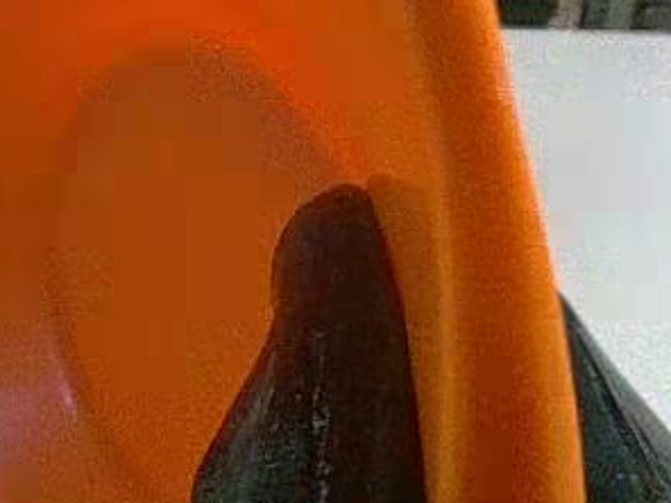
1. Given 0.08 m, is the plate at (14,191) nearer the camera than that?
No.
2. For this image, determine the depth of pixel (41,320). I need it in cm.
About 16.4 cm.
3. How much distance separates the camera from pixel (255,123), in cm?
About 11.8 cm.
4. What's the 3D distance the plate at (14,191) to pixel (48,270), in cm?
About 1.5 cm.
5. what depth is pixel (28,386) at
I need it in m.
About 0.165 m.
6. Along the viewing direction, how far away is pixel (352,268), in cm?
About 7.5 cm.
